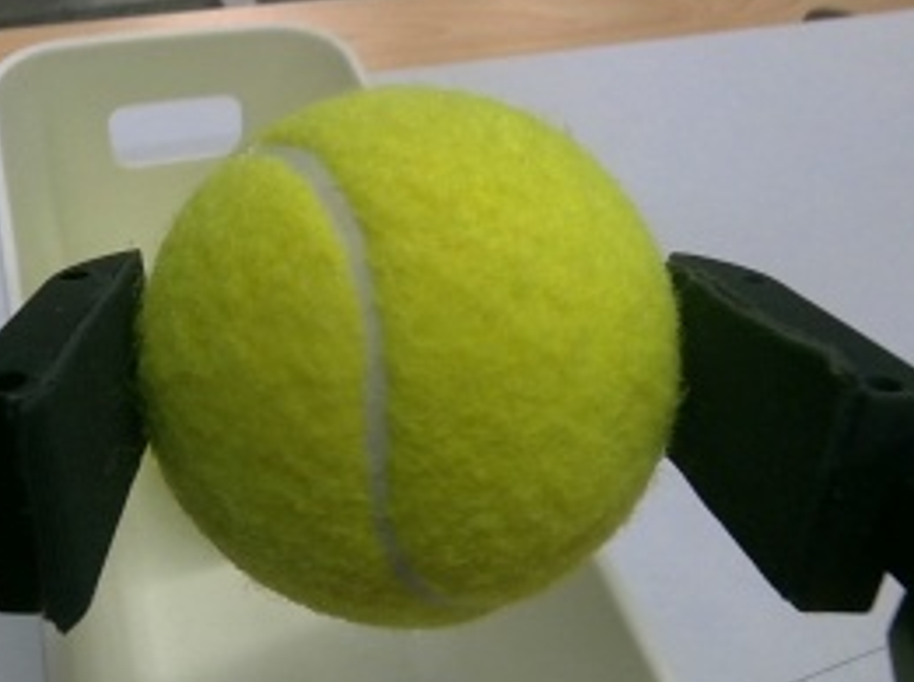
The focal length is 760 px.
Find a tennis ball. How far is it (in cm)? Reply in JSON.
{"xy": [407, 358], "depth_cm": 7.9}
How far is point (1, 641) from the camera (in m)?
0.207
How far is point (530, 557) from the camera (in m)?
0.087
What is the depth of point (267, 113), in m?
0.233
